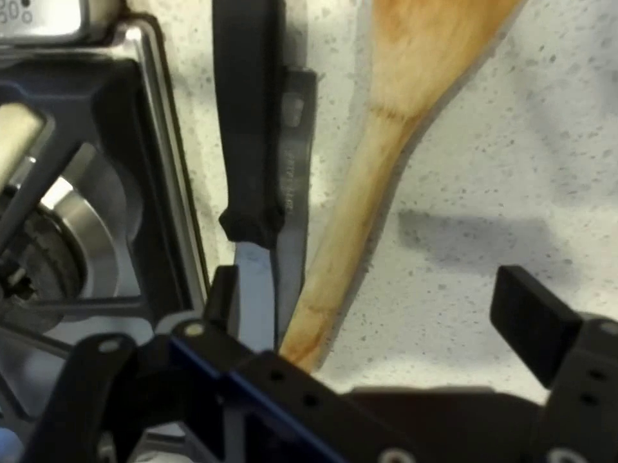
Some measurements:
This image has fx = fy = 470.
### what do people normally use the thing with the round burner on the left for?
it's used for cooking and heating food.

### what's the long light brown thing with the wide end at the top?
it's a wooden spatula or spoon.

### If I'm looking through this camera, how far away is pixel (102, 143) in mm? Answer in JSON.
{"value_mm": 201}

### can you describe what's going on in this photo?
a black gripper is reaching over a speckled white countertop where some kitchen utensils are laid out side by side. part of a gas stove with a black grate shows on the left.

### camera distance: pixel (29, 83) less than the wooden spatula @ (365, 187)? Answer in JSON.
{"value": true}

